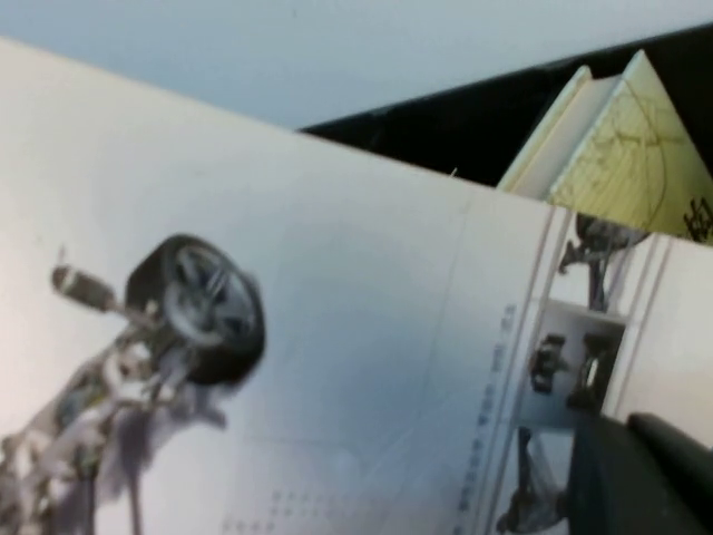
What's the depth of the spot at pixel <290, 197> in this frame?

10.3cm.

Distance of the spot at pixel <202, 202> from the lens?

10.0cm.

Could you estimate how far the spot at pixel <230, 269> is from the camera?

10.2cm.

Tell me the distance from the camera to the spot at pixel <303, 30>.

28.8cm.

